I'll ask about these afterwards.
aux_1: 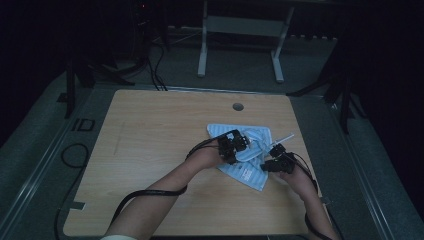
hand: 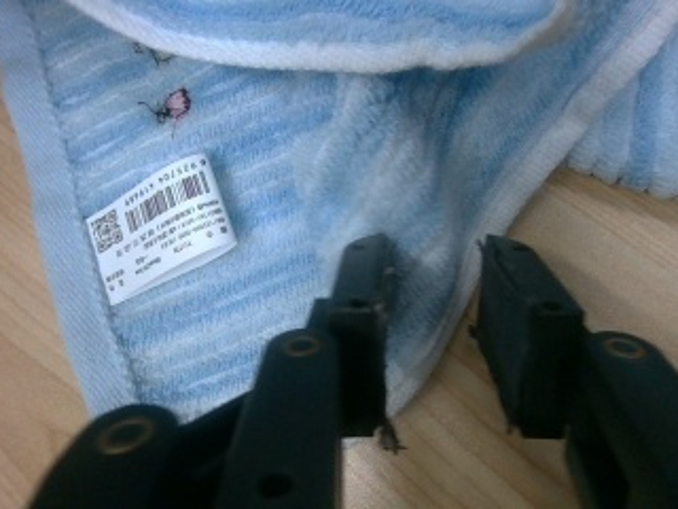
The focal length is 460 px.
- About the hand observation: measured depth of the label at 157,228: 126 mm
